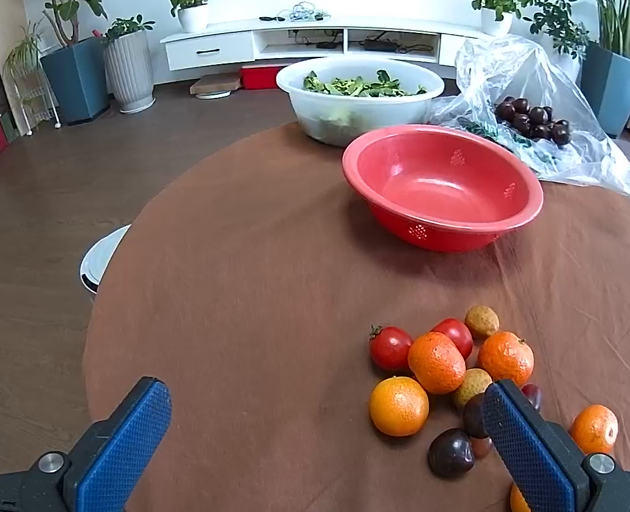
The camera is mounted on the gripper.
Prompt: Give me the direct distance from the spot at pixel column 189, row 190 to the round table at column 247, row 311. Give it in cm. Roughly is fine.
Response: Approximately 21 cm.

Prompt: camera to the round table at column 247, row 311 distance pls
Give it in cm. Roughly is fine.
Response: The depth is 29 cm.

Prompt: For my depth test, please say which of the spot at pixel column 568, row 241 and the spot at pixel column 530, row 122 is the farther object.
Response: I'd go with the spot at pixel column 530, row 122.

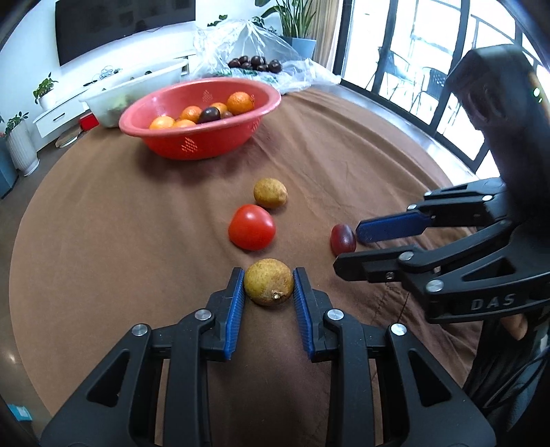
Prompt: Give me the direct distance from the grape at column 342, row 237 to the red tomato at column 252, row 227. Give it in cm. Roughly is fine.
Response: Approximately 7 cm.

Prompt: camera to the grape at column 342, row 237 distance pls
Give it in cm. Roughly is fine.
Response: The depth is 15 cm.

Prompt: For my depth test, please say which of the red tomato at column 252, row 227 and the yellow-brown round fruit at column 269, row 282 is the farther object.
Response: I'd go with the red tomato.

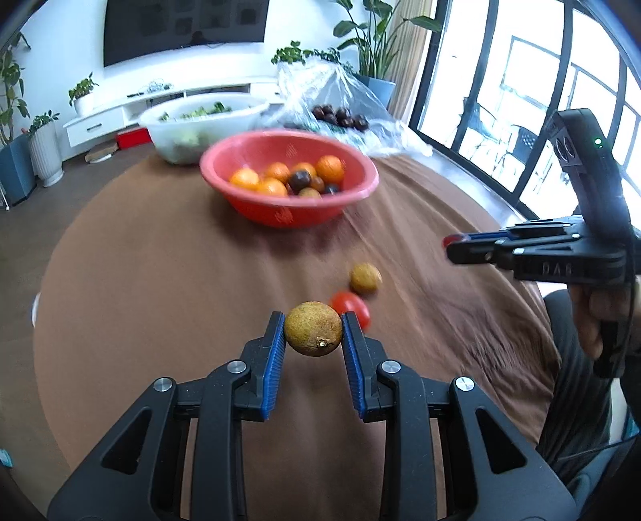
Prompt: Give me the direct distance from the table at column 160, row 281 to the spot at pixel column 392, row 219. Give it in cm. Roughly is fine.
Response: Approximately 27 cm.

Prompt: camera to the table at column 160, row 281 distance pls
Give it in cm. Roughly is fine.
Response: The depth is 19 cm.

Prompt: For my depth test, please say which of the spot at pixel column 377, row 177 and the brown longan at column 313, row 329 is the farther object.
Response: I'd go with the spot at pixel column 377, row 177.

